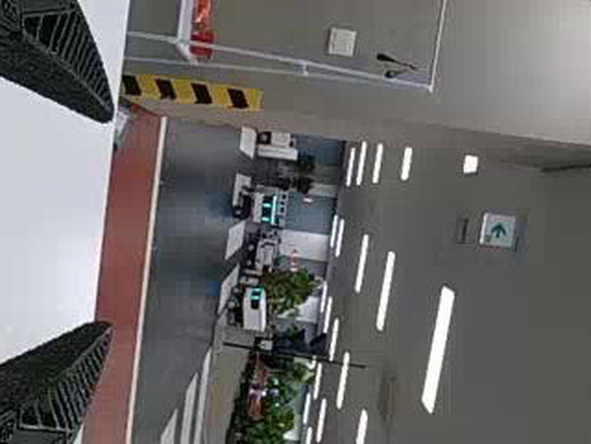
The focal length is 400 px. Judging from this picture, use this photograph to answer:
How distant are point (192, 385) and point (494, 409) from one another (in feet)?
12.571

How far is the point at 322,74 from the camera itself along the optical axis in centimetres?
186.0

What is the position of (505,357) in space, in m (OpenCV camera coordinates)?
(1.493, 0.972, 2.940)

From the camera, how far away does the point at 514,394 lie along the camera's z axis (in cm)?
276.0

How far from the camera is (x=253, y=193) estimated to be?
7.201 meters

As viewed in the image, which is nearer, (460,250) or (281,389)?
(460,250)

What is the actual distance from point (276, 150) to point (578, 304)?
7.401 meters

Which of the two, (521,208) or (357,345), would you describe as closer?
(521,208)

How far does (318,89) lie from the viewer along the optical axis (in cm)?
198.5

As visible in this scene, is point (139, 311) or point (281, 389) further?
point (281, 389)

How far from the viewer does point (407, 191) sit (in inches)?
245.00

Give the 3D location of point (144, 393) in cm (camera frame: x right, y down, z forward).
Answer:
(-134.7, 152.7, 348.4)

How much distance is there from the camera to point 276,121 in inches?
91.96

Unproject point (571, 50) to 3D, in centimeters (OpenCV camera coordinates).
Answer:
(131.0, -81.5, 196.5)

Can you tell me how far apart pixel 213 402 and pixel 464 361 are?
513.3cm

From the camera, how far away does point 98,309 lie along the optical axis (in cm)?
243.9

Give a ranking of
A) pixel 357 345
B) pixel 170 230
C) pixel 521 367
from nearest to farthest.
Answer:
pixel 521 367
pixel 170 230
pixel 357 345

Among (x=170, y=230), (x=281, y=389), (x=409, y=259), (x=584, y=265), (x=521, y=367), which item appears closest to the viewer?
(x=584, y=265)

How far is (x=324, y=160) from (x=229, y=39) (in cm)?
1028.1

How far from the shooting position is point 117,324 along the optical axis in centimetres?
273.2

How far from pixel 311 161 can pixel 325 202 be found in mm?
1301

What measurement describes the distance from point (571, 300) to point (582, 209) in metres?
0.525

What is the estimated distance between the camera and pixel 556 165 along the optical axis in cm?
252.9
